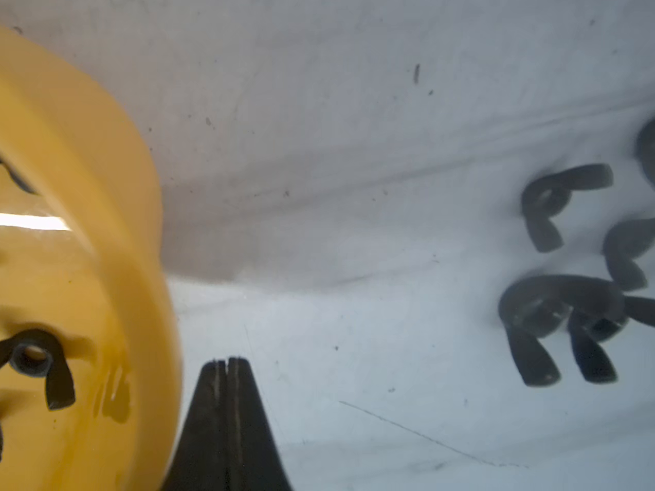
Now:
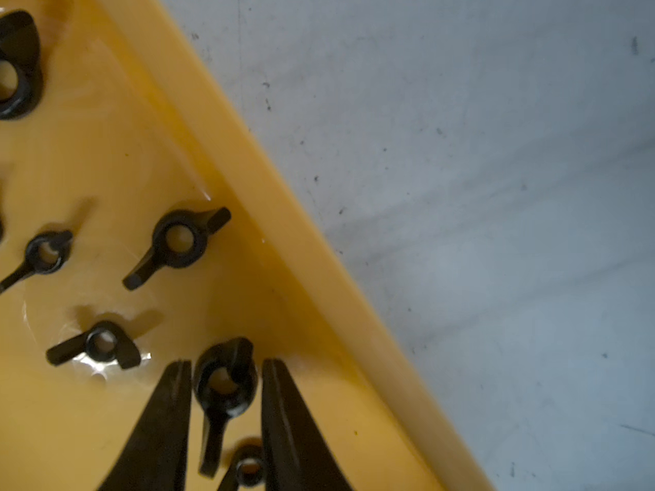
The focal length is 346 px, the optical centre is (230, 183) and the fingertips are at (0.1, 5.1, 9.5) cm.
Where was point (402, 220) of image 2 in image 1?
[163, 203]
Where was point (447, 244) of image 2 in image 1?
[207, 234]
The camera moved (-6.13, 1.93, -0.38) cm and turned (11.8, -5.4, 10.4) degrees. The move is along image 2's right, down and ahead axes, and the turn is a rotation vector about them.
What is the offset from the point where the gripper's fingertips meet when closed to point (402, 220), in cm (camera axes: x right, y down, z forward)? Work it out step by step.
Same point in image 1: (163, 203)
Lens distortion: small
Without the rotation = (163, 203) rotated by (-11.8, 5.4, -10.4) degrees = (206, 285)
Disparity in x = 206 − 402 = -196 px
Pixels from centre = 206 − 230 = -24 px
Depth = (focal length × move right − pixels from centre × move ahead) / disparity = (346 × (-6.13) − (-24) × (-0.38)) / (-196) = (-2120.98 − 9.12) / (-196) = -2130.1 / (-196) = 10.9 cm
Right of the camera = (x − centre x) × depth / focal length = (402 − 230) × 10.9 / 346 = 5.4 cm
Down from the camera = (y − centre y) × depth / focal length = (220 − 183) × 10.9 / 346 = 1.2 cm
From the fingertips = (right, down, depth) − fingertips = (5.4, 1.2, 10.9) − (0.1, 5.1, 9.5) = (5.3, -3.9, 1.4) cm
If I closed now, would that point be between the fingertips? no
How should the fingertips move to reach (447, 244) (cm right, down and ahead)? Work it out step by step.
Same point in image 1: (207, 234)
Lens distortion: small
Without the rotation = (207, 234) rotated by (-11.8, 5.4, -10.4) degrees = (256, 310)
Disparity in x = 256 − 447 = -191 px
Pixels from centre = 256 − 230 = 26 px
Depth = (focal length × move right − pixels from centre × move ahead) / disparity = (346 × (-6.13) − 26 × (-0.38)) / (-191) = (-2120.98 − (-9.88)) / (-191) = -2111.1 / (-191) = 11.1 cm
Right of the camera = (x − centre x) × depth / focal length = (447 − 230) × 11.1 / 346 = 7.0 cm
Down from the camera = (y − centre y) × depth / focal length = (244 − 183) × 11.1 / 346 = 2.0 cm
From the fingertips = (right, down, depth) − fingertips = (7.0, 2.0, 11.1) − (0.1, 5.1, 9.5) = (6.9, -3.1, 1.6) cm
If I closed now, would that point be between the fingertips? no
